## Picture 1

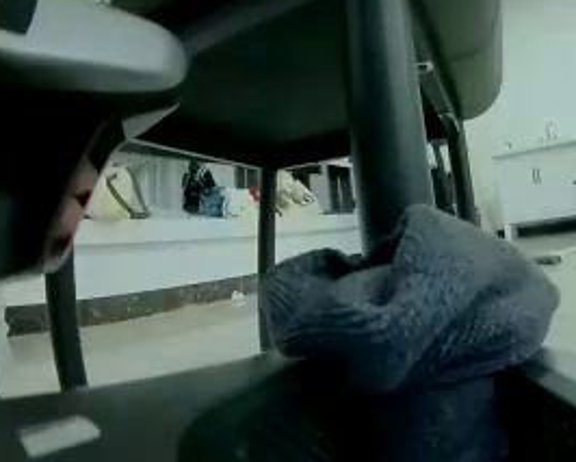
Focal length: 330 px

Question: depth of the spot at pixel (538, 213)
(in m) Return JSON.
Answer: {"result_m": 2.15}

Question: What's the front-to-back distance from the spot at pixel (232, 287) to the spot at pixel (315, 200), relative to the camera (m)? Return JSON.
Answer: {"result_m": 0.58}

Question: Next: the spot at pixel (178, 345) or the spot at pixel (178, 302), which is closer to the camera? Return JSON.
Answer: {"result": "spot at pixel (178, 345)"}

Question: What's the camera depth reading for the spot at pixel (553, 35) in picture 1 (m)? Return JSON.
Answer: {"result_m": 2.15}

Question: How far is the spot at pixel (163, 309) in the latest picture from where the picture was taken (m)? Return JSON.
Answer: {"result_m": 1.55}

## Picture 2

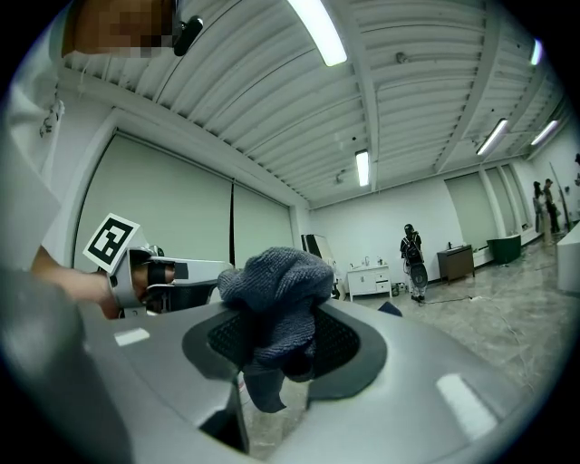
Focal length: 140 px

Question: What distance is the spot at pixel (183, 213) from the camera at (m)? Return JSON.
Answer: {"result_m": 1.40}

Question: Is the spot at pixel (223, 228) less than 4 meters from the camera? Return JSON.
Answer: {"result": true}

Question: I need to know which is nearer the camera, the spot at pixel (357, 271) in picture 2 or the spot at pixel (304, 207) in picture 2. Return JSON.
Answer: {"result": "spot at pixel (357, 271) in picture 2"}

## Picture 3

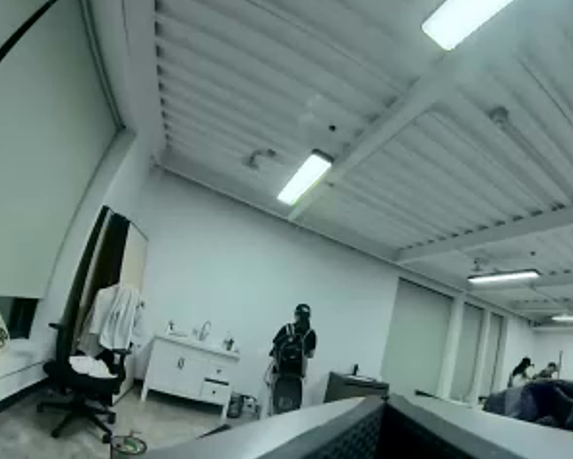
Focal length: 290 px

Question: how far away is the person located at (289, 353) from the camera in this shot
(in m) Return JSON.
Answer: {"result_m": 3.10}

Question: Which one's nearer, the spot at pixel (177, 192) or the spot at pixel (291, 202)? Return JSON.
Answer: {"result": "spot at pixel (291, 202)"}

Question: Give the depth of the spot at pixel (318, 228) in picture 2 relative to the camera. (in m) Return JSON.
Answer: {"result_m": 4.33}

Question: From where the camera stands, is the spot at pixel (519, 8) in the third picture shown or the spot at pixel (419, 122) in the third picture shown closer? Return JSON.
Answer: {"result": "spot at pixel (519, 8) in the third picture shown"}

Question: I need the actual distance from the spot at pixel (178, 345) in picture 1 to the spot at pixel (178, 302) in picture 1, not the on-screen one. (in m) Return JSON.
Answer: {"result_m": 0.62}

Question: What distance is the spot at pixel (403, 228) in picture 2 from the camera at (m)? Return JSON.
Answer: {"result_m": 3.07}

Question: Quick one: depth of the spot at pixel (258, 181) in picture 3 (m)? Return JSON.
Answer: {"result_m": 4.12}

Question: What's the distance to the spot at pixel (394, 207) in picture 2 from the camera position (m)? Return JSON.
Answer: {"result_m": 3.25}

